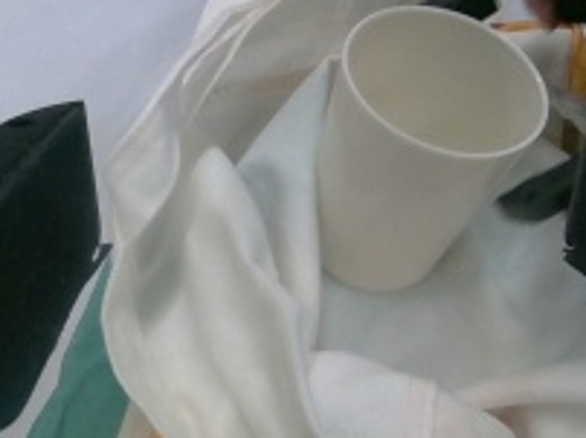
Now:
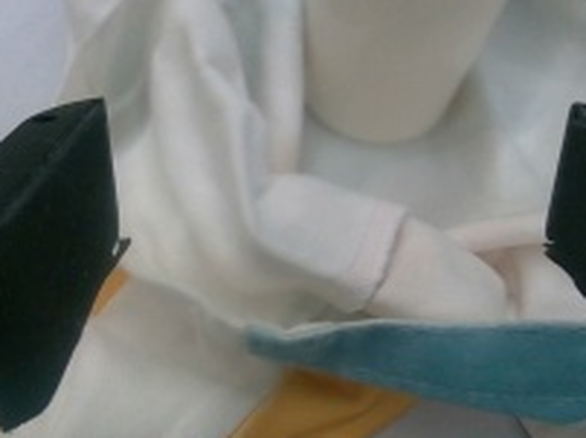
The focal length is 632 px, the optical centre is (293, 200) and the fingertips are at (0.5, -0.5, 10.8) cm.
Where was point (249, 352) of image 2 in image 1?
out of view
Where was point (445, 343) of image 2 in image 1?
out of view
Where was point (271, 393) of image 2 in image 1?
out of view
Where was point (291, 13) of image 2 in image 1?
[307, 187]
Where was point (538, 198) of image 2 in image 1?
[531, 350]
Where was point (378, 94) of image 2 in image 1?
[385, 256]
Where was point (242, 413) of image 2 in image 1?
out of view
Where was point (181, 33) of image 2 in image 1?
[218, 221]
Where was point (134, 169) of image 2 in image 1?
[171, 338]
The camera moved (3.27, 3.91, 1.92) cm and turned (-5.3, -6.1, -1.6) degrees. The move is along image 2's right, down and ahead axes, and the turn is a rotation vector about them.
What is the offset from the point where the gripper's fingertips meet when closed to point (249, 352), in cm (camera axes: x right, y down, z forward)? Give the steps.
In image 1: out of view, so can't triangulate
Estimated depth ≈ 16.1 cm
Right of the camera = (x − centre x) × depth / focal length = (249 − 293) × 16.1 / 632 = -1.1 cm
Down from the camera = (y − centre y) × depth / focal length = (352 − 200) × 16.1 / 632 = 3.9 cm
From the fingertips = (right, down, depth) − fingertips = (-1.1, 3.9, 16.1) − (0.5, -0.5, 10.8) = (-1.6, 4.4, 5.3) cm
Would the fingertips close on that exact spot? no
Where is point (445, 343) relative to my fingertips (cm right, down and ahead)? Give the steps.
In image 1: out of view, so can't triangulate
Estimated depth ≈ 15.1 cm
Right of the camera = (x − centre x) × depth / focal length = (445 − 293) × 15.1 / 632 = 3.6 cm
Down from the camera = (y − centre y) × depth / focal length = (343 − 200) × 15.1 / 632 = 3.4 cm
From the fingertips = (right, down, depth) − fingertips = (3.6, 3.4, 15.1) − (0.5, -0.5, 10.8) = (3.1, 3.9, 4.3) cm
Would the fingertips close on that exact spot? no
